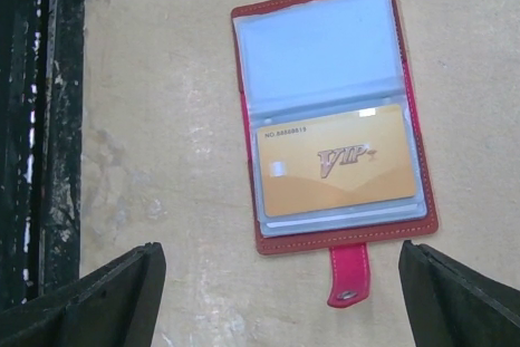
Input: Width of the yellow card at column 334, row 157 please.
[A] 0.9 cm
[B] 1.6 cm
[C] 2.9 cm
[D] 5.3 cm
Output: [D]
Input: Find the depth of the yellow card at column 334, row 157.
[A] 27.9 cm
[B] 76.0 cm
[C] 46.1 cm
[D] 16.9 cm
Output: [A]
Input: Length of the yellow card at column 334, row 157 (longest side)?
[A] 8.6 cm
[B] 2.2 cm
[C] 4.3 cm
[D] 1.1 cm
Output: [A]
